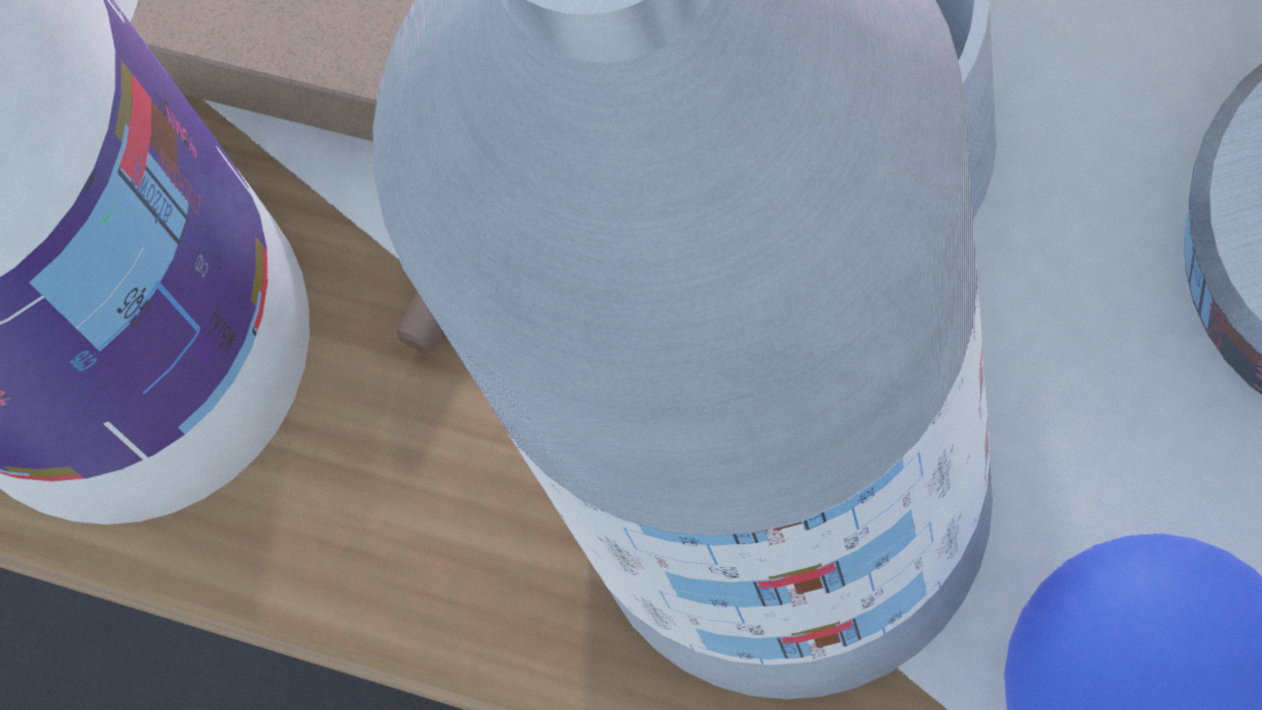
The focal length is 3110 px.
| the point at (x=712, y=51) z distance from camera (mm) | 404 |
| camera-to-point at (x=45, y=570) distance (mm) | 705 |
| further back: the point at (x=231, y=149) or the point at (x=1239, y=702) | point at (x=231, y=149) |
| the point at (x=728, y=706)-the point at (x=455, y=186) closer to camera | point at (x=455, y=186) |
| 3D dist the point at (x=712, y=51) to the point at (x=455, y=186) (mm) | 49 |
